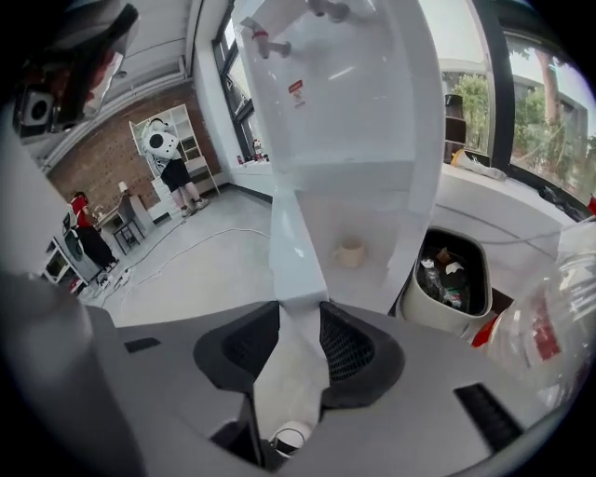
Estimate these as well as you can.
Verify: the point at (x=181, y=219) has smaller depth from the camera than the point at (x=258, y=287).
No

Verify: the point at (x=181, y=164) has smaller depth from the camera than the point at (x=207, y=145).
Yes

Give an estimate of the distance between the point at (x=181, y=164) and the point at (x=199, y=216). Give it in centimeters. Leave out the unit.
100

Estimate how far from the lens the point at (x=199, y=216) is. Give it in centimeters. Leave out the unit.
164

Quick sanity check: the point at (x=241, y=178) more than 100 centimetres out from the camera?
Yes

